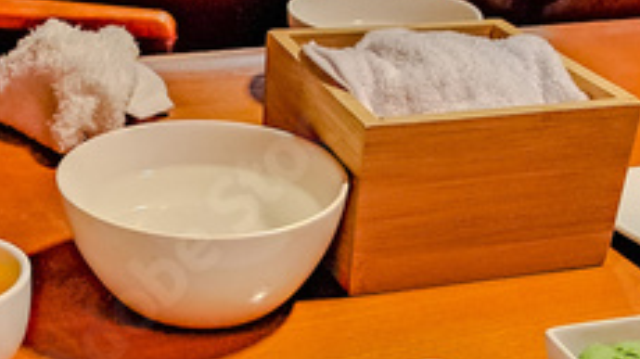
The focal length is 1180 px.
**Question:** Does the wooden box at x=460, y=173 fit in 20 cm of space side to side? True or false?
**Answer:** True.

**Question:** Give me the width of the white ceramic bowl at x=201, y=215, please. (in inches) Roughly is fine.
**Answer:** 5 in.

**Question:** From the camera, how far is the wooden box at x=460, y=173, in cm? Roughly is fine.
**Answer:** 52 cm.

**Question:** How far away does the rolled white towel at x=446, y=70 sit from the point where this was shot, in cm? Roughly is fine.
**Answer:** 54 cm.

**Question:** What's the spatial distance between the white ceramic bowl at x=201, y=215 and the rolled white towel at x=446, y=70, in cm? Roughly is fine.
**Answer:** 13 cm.

